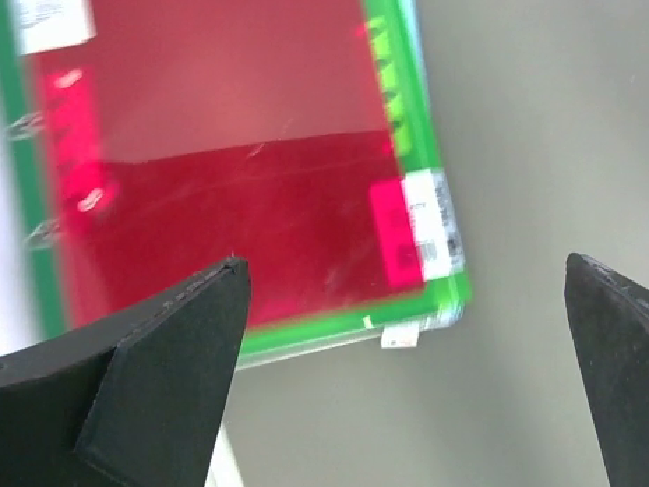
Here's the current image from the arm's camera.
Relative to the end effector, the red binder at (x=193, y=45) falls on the left.
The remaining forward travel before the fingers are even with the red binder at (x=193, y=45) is 25 cm.
